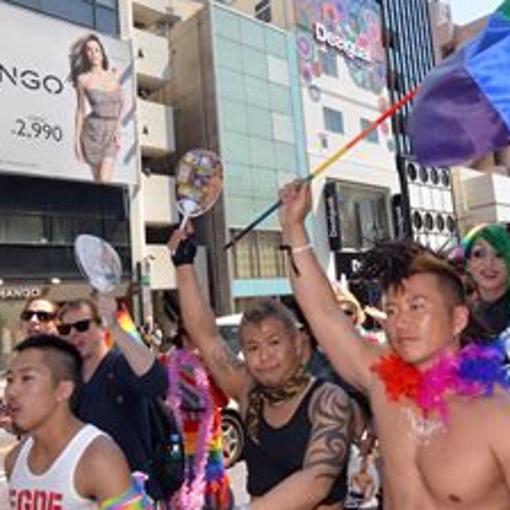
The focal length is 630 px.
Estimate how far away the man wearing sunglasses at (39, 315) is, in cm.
453.9
